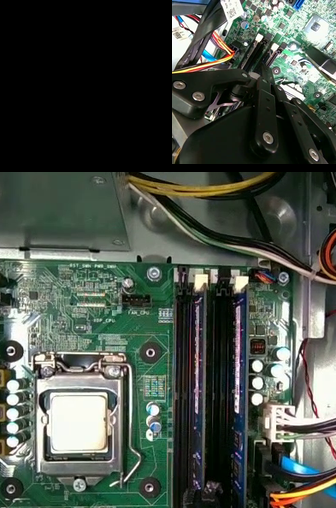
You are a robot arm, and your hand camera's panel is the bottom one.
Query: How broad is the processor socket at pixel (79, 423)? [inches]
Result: The breadth of the processor socket at pixel (79, 423) is about 1.2 inches.
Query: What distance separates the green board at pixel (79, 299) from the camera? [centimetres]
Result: The green board at pixel (79, 299) is at a depth of 18.5 centimetres.
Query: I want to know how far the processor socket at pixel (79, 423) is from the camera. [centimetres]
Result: The distance between the lens and the processor socket at pixel (79, 423) is 18.1 centimetres.
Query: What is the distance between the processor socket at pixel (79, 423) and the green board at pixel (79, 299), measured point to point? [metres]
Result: A string stretched from the processor socket at pixel (79, 423) to the green board at pixel (79, 299) would measure 0.067 metres.
